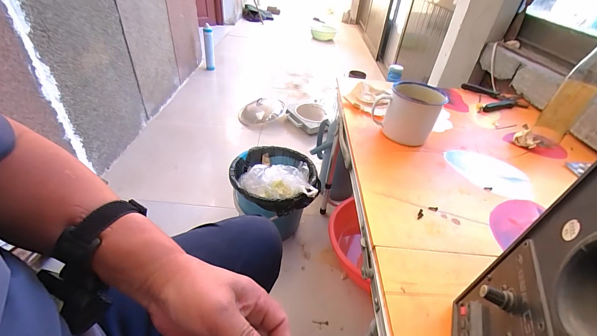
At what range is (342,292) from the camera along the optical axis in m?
0.880

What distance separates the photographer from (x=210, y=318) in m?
0.231

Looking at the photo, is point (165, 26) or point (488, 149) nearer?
point (488, 149)

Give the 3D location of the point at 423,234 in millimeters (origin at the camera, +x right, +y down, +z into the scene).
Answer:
(173, 92, 394)

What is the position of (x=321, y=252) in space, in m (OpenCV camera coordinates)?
(0.080, 0.291, 0.982)

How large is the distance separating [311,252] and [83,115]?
98.3cm

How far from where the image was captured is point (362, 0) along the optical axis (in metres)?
2.066

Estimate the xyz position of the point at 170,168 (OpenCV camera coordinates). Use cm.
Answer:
(-57.6, 0.1, 128.2)

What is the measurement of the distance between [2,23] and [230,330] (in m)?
1.002

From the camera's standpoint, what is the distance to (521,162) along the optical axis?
1.845 feet

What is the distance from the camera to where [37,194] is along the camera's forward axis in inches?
9.89

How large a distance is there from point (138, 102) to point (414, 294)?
1.504m

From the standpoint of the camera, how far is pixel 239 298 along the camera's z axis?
26.0cm

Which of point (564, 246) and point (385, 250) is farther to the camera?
point (385, 250)

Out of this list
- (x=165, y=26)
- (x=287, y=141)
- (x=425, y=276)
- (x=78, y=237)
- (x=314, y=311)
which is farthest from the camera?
(x=165, y=26)

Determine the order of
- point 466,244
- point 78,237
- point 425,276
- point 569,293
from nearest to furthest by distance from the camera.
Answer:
point 569,293 → point 78,237 → point 425,276 → point 466,244

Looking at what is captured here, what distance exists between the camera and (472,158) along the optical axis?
0.554m

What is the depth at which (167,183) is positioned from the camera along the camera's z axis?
126.5 centimetres

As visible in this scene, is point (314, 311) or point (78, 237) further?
point (314, 311)

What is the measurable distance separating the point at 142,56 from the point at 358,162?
1.402 m

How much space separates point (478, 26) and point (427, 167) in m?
0.684

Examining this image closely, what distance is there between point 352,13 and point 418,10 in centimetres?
79.0

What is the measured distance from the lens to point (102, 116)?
1.153m
